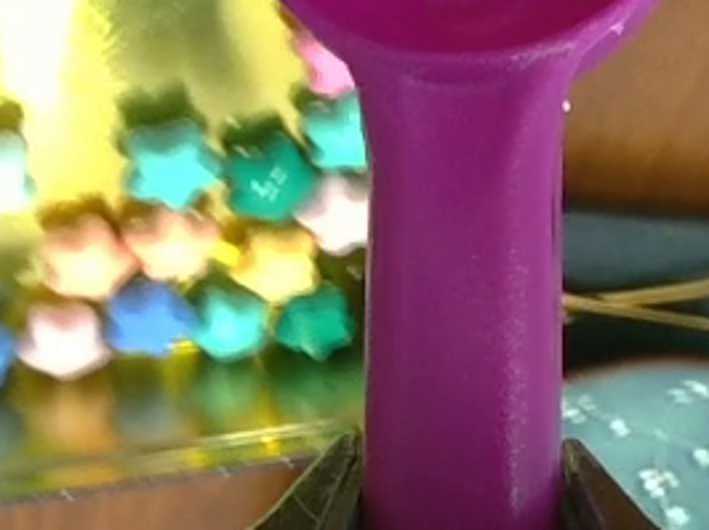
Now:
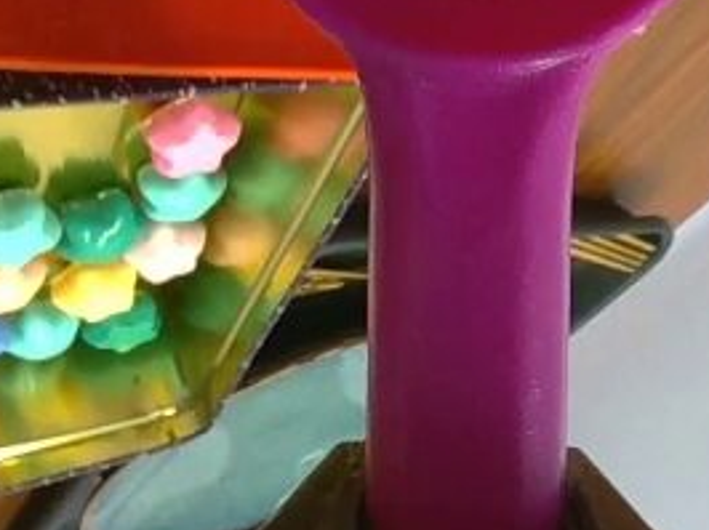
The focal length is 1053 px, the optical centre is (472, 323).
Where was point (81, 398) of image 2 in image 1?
[270, 398]
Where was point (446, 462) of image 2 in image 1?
moved
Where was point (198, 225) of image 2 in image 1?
[372, 181]
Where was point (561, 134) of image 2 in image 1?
moved
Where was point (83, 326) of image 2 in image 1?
[268, 313]
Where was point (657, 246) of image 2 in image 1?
out of view
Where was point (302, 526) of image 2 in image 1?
on the gripper
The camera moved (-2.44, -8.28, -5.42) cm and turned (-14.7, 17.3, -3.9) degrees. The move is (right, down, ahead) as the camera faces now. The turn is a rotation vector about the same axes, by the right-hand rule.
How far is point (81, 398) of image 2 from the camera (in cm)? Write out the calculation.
Same point in image 1: (270, 398)
Lens distortion: small
Without the rotation = (270, 398) rotated by (14.7, -17.3, 3.9) degrees = (-96, 88)
Shift in y = 88 - 398 = -310 px
Pixels from centre = 88 - 323 = -235 px
Depth = (focal length * move down - pixels from centre * move ahead) / shift = (1053 * (-8.28) - (-235) * (-5.42)) / (-310) = (-8718.84 - 1273.7) / (-310) = -9992.54 / (-310) = 32.2 cm
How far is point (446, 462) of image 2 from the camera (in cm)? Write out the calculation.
Same point in image 1: it moved, so can't triangulate
Depth by eye ~ 10.6 cm
